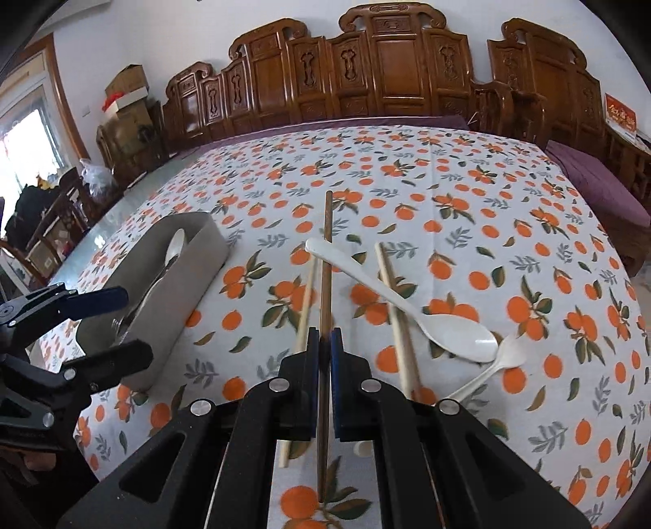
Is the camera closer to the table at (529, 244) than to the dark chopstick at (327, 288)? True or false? False.
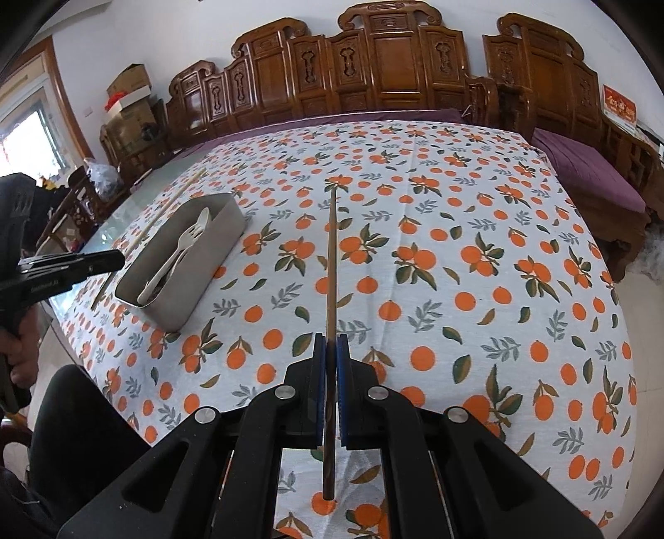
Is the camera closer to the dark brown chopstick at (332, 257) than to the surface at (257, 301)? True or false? True.
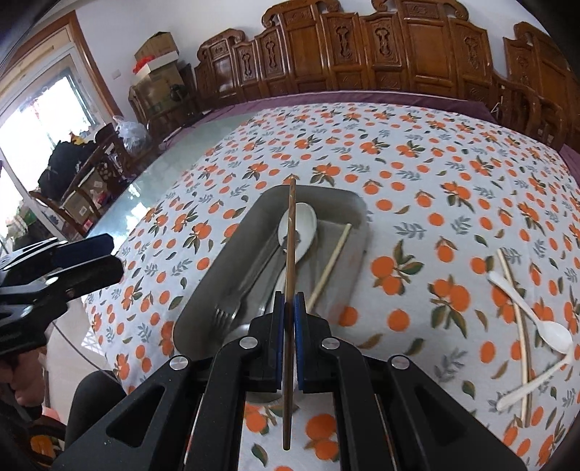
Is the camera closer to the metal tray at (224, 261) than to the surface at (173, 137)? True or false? True.
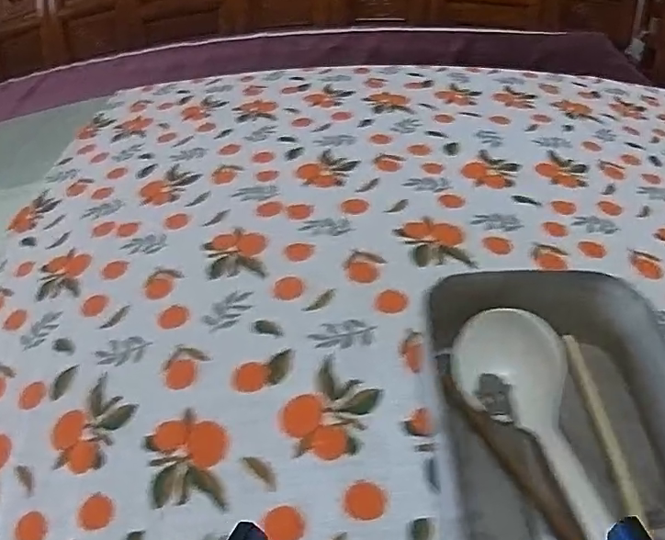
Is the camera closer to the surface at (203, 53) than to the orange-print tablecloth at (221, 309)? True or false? False.
